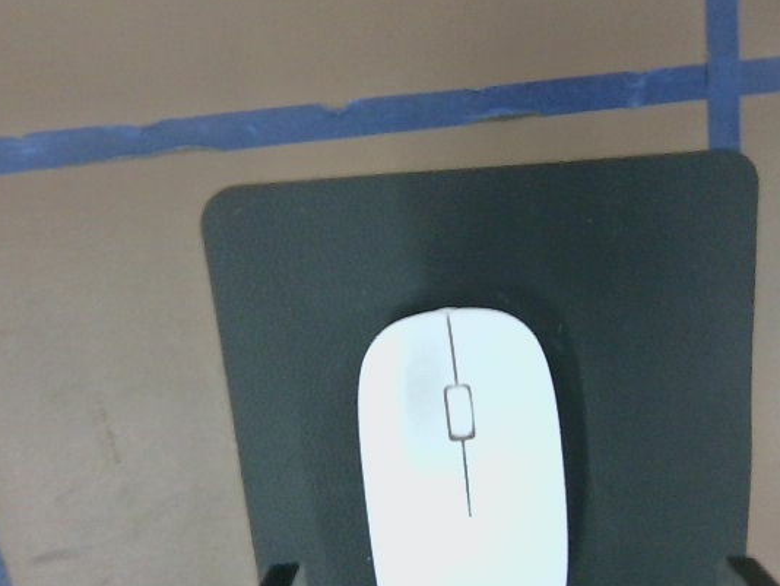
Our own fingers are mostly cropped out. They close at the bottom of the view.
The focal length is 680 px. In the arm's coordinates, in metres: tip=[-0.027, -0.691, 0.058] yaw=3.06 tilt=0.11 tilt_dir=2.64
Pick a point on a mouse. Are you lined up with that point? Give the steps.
Mouse: at (462, 463)
Spot straight below the gripper: (485, 511)
Gap right in the image ≈ -0.006 m
Gap up in the image ≈ 0.015 m
Image right, in the arm's axes = (cos(yaw), sin(yaw)) = (cos(3.06), sin(3.06)) = (-0.997, 0.082)
Image up, in the arm's axes = (-sin(yaw), cos(yaw)) = (-0.082, -0.997)
Move = gap right × image right + gap up × image up = -0.006 × (-0.997, 0.082) + 0.015 × (-0.082, -0.997) = (0.005, -0.015) m
New position = tip + move = (-0.027, -0.691) + (0.005, -0.015) = (-0.022, -0.706) m
Length of the move = √(0.005² + (-0.015)²) = 0.016 m
Lined up (within 0.02 m)? 0.016 < 0.02, so yes
